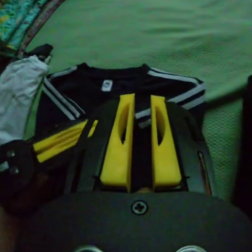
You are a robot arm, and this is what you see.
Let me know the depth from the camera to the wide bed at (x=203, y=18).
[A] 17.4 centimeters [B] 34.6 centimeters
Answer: B
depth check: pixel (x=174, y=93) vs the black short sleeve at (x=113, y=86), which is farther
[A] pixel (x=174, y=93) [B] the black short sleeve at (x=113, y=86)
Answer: B
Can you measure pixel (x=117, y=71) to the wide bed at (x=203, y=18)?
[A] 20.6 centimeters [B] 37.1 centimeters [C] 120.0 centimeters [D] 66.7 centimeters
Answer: B
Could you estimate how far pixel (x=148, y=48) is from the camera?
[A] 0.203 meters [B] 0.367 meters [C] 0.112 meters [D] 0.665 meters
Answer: B
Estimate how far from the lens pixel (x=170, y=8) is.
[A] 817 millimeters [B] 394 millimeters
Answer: B
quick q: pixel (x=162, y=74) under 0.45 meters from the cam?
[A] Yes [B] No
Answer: A
